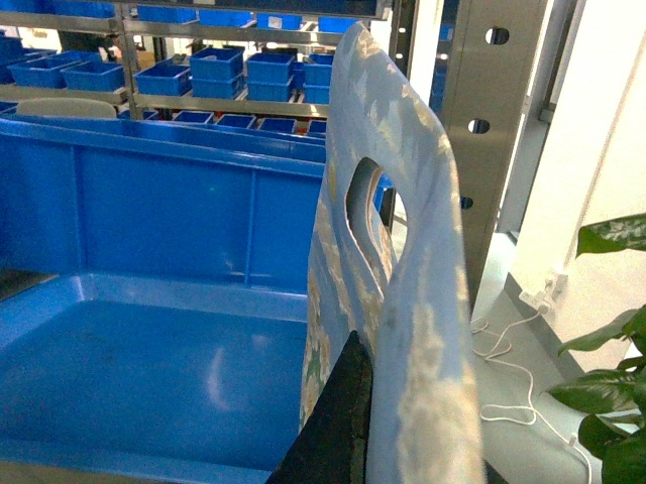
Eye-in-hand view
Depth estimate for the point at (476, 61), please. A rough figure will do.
9in
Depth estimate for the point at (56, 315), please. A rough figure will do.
17in
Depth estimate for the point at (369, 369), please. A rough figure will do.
3in
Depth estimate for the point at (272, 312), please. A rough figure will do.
18in
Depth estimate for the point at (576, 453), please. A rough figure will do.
53in
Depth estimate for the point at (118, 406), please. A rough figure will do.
13in
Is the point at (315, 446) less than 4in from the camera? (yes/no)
Yes
